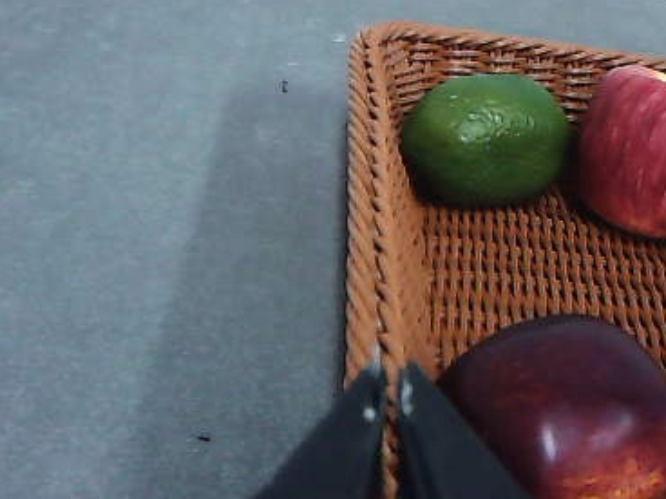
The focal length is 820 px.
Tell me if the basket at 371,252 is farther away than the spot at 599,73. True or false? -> false
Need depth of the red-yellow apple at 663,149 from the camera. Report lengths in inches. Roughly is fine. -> ~13 in
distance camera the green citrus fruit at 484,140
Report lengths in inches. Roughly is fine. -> ~13 in
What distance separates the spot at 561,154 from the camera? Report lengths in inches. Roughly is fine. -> ~14 in
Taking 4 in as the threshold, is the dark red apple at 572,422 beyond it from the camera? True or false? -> true
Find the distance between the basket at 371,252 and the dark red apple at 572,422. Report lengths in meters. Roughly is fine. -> ~0.08 m
